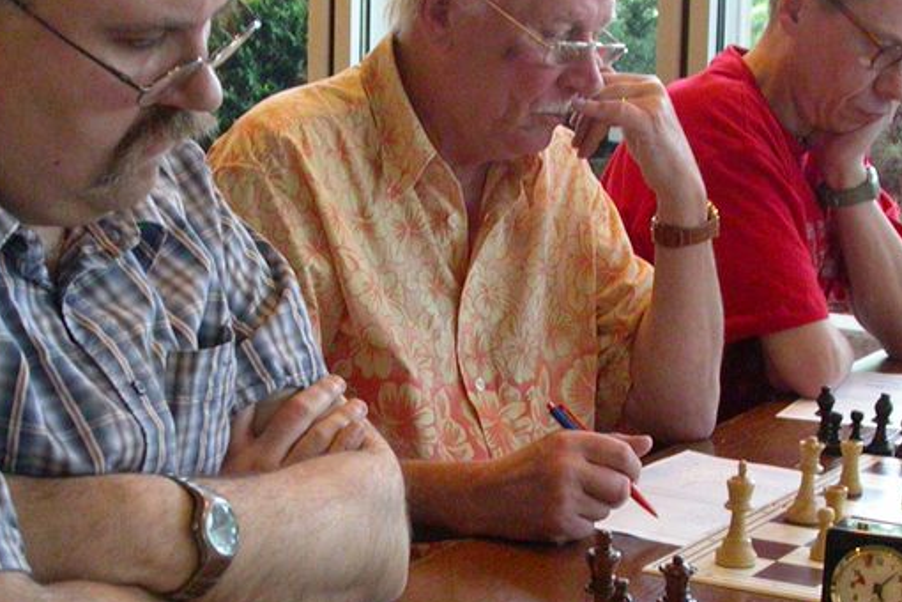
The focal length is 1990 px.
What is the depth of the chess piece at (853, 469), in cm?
182.1
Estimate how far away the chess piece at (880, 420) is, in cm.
202.7
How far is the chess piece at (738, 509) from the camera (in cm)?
161.1
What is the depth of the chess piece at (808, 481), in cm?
177.3
